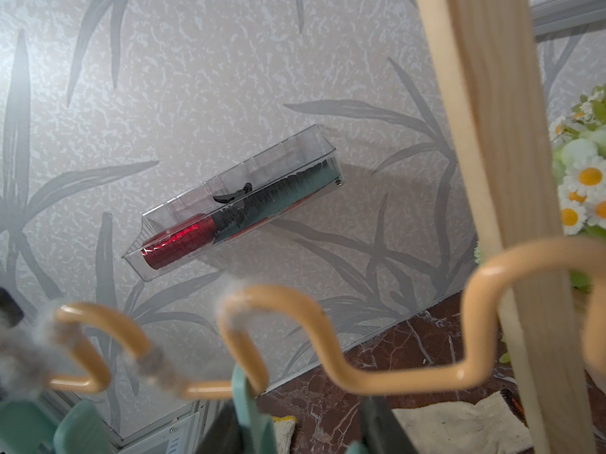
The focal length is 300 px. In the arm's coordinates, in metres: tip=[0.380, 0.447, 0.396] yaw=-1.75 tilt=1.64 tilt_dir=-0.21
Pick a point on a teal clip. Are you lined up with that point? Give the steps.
Teal clip: pixel (249, 411)
Going straight down, the gripper lands at: (304, 393)
Offset right in the image ≈ -0.010 m
Offset up in the image ≈ -0.012 m
Image right, in the arm's axes = (cos(yaw), sin(yaw)) = (cos(-1.75), sin(-1.75)) = (-0.178, -0.984)
Image up, in the arm's axes = (-sin(yaw), cos(yaw)) = (0.984, -0.178)
Move = offset right × image right + offset up × image up = -0.010 × (-0.178, -0.984) + (-0.012) × (0.984, -0.178) = (-0.010, 0.012) m
Target = tip + move = (0.380, 0.447) + (-0.010, 0.012) = (0.370, 0.459) m
Distance to move = √((-0.010)² + 0.012²) = 0.016 m
Lined up (within 0.02 m)? 0.016 < 0.02, so yes
